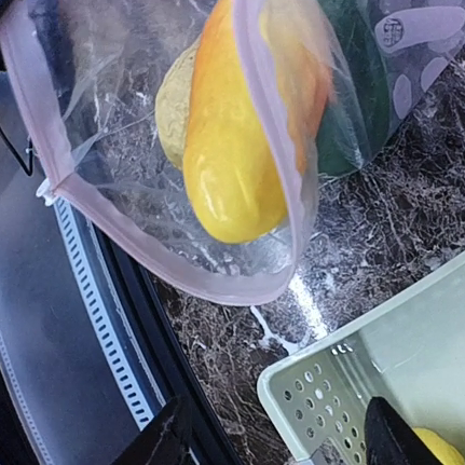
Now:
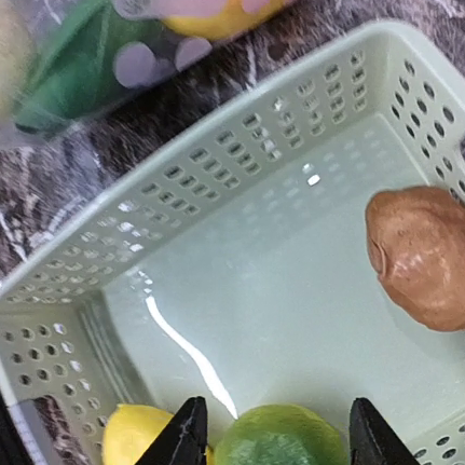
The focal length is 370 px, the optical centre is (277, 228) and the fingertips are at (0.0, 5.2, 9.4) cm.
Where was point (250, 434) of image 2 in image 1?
out of view
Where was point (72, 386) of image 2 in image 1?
[339, 422]
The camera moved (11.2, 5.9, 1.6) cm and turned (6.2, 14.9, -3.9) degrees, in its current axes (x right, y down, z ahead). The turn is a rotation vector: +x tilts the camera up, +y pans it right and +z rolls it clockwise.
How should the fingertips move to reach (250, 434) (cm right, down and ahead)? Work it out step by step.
Match in image 1: out of view, so can't triangulate
Depth by eye ≈ 17.0 cm
Right of the camera ≈ -1.4 cm
Down from the camera ≈ 10.6 cm
Offset = (right, down, depth) − fingertips = (-1.4, 10.6, 17.0) − (0.0, 5.2, 9.4) = (-1.4, 5.4, 7.6) cm
If I closed now, would that point be between the fingertips? no
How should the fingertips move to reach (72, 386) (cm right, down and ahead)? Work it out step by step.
Match in image 1: (339, 422)
Lens distortion: too large to triangulate
Depth by eye ≈ 20.9 cm
Right of the camera ≈ -13.9 cm
Down from the camera ≈ 10.7 cm
Offset = (right, down, depth) − fingertips = (-13.9, 10.7, 20.9) − (0.0, 5.2, 9.4) = (-13.9, 5.5, 11.5) cm
If I closed now, would that point be between the fingertips? no
